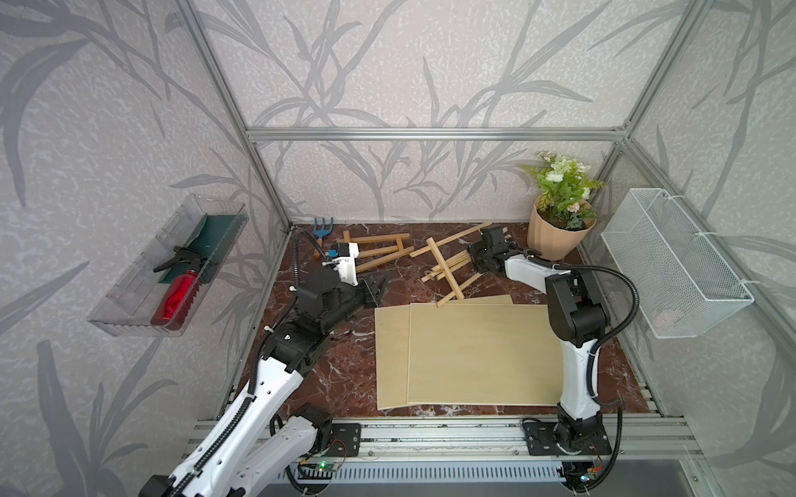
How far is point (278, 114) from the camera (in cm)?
93.2
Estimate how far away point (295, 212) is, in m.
1.231
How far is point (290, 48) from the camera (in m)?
0.796
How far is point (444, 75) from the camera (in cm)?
85.3
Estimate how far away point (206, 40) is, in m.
0.761
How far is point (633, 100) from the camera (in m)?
0.902
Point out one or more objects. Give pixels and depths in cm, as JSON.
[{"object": "red spray bottle", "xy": [177, 301], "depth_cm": 58.5}, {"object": "green sheet in tray", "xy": [211, 236], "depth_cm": 78.0}, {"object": "aluminium base rail", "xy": [396, 451], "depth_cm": 74.2}, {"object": "potted plant with flowers", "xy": [562, 215], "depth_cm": 105.4}, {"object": "aluminium cage frame", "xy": [625, 143], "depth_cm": 96.3}]
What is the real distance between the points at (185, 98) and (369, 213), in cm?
65.6
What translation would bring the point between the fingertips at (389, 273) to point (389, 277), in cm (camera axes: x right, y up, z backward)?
0.0, -0.8, 1.3
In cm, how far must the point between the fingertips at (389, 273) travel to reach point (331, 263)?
14.6
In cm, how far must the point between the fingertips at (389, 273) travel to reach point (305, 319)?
22.4
